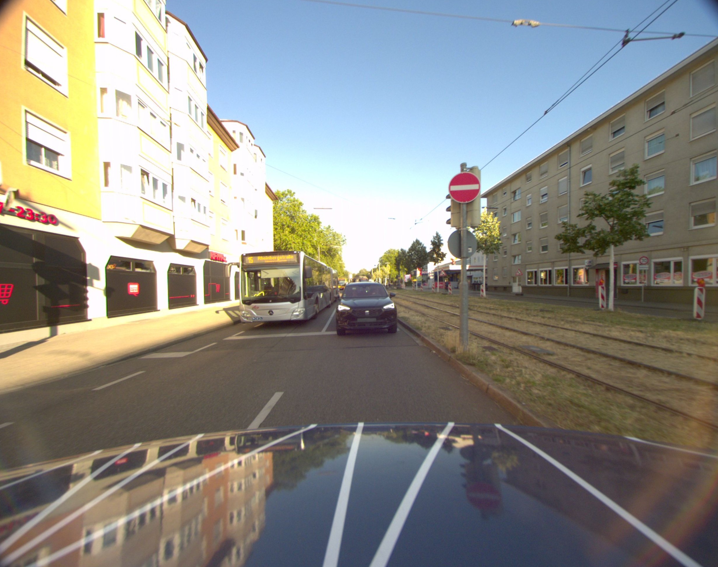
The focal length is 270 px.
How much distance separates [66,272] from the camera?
908cm

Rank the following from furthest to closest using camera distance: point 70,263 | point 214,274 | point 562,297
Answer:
point 562,297 → point 214,274 → point 70,263

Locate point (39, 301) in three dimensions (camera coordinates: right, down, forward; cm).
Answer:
(-973, 56, 822)

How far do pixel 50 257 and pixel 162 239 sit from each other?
4.15m

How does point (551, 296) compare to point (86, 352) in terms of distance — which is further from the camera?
point (551, 296)

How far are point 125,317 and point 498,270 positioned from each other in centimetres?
3926

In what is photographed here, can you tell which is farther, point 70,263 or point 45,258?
point 70,263

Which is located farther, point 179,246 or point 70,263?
point 179,246

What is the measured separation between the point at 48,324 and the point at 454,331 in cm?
1286

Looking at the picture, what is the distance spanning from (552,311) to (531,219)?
71.9ft

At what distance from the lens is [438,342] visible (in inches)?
275

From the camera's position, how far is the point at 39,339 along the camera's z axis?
812cm

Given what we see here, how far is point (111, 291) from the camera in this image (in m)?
10.8

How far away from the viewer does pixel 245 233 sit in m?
23.0

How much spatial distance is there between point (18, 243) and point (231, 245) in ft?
48.2

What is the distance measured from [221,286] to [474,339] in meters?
18.5

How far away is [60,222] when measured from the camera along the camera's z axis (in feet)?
29.1

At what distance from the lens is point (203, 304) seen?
57.4 feet

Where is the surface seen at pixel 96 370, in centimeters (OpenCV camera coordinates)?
(-563, 188, 575)

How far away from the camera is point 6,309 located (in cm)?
744

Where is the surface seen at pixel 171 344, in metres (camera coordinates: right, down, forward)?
(-5.55, 1.83, 7.91)

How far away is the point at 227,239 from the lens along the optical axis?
21590mm

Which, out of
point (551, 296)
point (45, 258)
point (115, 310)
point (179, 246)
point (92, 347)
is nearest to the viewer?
point (92, 347)
